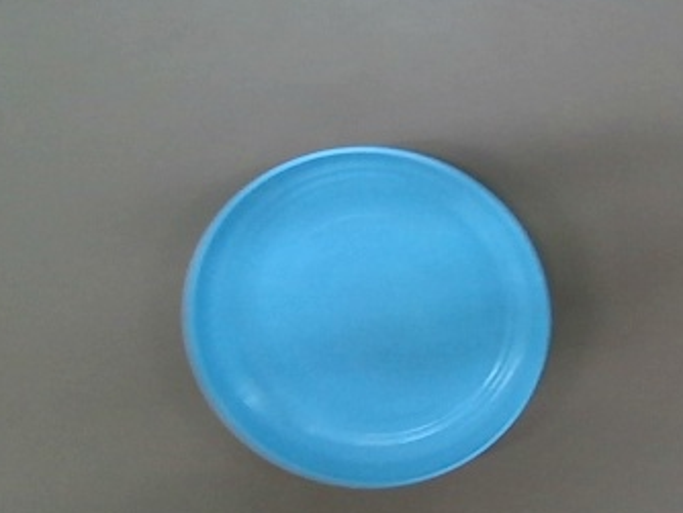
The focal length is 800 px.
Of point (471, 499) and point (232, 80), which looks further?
point (471, 499)

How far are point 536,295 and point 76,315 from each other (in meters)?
0.261

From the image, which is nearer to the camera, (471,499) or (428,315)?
(428,315)

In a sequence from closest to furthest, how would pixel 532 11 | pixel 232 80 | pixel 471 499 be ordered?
pixel 532 11
pixel 232 80
pixel 471 499

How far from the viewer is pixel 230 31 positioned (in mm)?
429

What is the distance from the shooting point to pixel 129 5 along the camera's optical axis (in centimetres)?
43.1

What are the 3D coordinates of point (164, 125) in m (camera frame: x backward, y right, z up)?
(-0.445, -0.092, 0.069)

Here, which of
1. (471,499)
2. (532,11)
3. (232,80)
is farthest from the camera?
(471,499)

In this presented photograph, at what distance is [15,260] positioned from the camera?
0.473 m

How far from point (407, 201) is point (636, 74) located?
0.462 ft

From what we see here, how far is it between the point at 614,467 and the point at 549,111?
0.222 m

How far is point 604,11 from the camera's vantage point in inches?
15.90

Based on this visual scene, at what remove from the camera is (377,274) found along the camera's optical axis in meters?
0.446

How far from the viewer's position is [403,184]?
0.427 metres

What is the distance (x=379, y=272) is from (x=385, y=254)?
11 mm

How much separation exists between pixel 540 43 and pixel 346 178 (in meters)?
0.125

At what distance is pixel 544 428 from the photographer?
465 mm

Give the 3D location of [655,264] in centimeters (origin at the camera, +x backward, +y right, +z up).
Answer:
(-43.3, 17.9, -0.4)

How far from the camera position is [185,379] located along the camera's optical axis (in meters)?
0.481

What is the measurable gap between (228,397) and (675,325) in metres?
0.261

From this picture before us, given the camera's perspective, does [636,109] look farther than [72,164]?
No

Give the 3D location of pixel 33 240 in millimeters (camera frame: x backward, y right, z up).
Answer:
(-469, -167, 8)

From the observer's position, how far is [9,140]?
1.496ft
